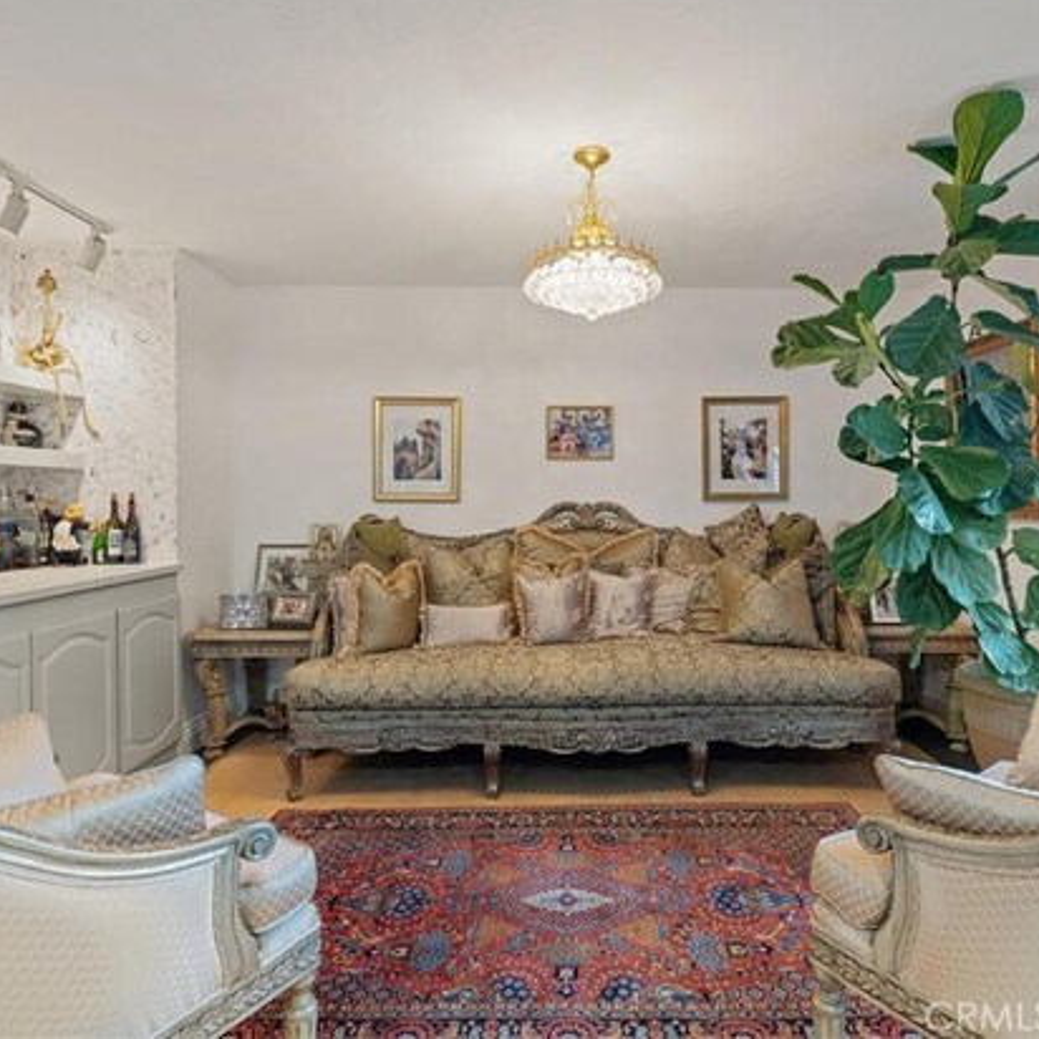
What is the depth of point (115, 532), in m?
2.98
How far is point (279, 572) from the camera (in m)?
3.64
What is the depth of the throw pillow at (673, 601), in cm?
326.8
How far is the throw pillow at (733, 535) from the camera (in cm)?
355.9
